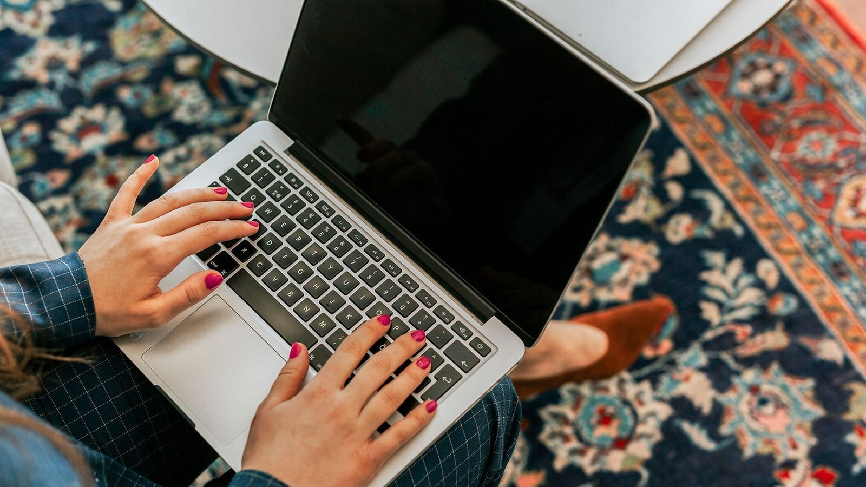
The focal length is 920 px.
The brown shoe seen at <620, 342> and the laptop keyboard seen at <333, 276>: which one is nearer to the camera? the laptop keyboard
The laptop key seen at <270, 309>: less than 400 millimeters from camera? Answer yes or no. no
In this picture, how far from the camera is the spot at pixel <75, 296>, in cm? approximately 74.4 centimeters
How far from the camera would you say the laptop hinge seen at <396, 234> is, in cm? approximately 79.9 centimeters
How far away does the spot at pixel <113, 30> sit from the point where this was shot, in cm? approximately 131.8 centimeters
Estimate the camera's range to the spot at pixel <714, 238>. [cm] approximately 119.7 centimeters
